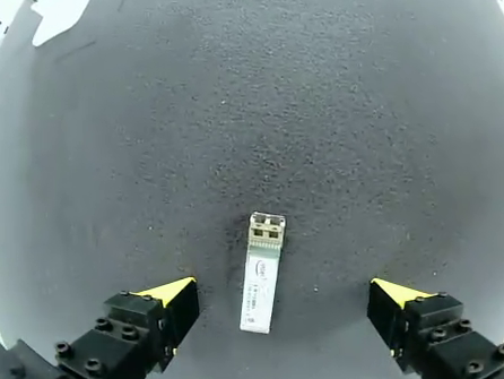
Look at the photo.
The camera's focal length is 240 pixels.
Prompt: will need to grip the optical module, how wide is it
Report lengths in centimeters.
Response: Around 1.3 cm.

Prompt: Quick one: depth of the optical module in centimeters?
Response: Around 9.5 cm.

